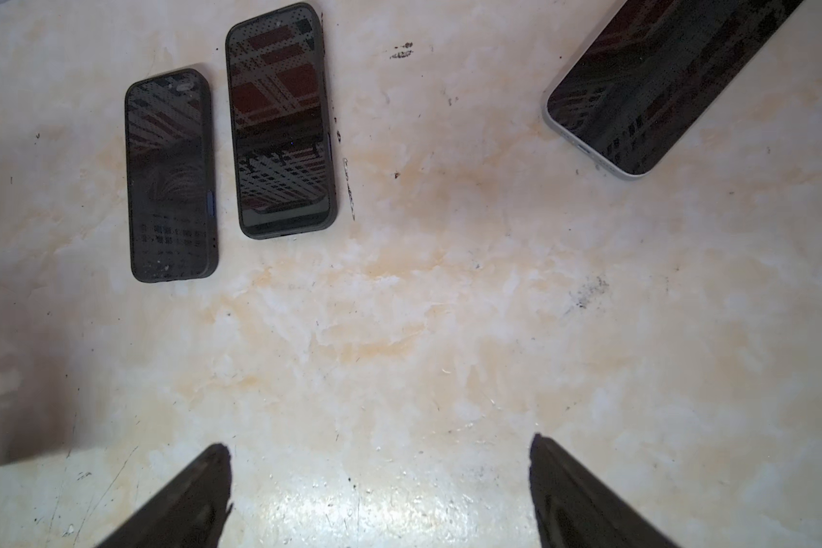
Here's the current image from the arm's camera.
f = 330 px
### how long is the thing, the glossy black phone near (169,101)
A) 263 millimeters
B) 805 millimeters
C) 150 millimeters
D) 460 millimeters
C

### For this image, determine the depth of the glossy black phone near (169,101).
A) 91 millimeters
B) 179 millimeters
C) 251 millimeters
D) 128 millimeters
C

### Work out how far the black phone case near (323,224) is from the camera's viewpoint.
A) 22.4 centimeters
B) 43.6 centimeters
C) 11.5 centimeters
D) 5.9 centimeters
A

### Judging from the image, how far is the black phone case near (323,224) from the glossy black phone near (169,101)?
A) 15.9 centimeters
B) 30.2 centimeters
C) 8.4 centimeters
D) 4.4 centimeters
A

